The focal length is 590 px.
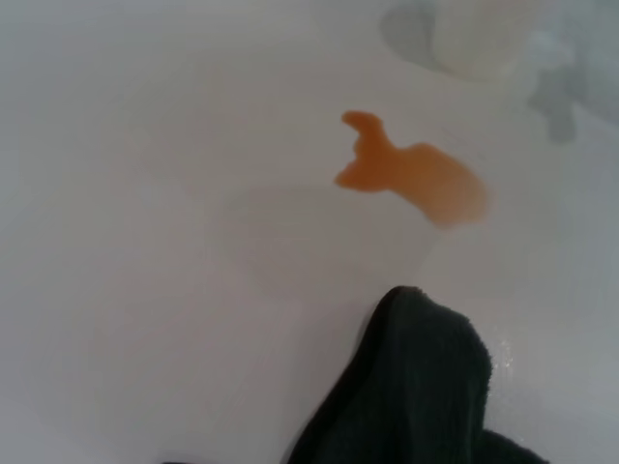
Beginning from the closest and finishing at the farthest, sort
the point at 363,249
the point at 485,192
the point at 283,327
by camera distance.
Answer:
the point at 283,327 → the point at 363,249 → the point at 485,192

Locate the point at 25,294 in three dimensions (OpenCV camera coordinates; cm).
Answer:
(-10.6, 2.3, 22.7)

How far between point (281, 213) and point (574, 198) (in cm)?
14.9

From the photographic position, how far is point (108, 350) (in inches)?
8.60

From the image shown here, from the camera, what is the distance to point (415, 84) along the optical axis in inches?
13.24

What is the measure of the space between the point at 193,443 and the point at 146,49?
0.213m

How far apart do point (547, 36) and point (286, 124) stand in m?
0.199

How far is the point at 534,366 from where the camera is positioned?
0.786 ft

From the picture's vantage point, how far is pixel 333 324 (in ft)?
0.780

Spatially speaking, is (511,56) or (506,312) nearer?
(506,312)

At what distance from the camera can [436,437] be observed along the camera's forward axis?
187mm

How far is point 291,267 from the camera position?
9.89 inches

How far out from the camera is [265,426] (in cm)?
21.0

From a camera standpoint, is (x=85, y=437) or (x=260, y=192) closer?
(x=85, y=437)

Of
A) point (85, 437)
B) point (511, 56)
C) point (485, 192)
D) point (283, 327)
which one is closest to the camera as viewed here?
point (85, 437)

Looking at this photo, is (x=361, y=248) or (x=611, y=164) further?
(x=611, y=164)

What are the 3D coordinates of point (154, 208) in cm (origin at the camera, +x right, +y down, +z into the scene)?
(-6.5, -1.2, 25.9)

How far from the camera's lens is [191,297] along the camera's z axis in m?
0.236

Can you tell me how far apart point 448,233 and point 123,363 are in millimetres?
153

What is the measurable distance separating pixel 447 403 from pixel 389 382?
22mm

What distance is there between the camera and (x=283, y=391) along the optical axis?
0.218 meters

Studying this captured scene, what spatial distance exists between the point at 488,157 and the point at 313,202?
0.334 feet

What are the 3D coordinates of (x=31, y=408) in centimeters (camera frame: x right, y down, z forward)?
(-9.2, 5.9, 20.3)
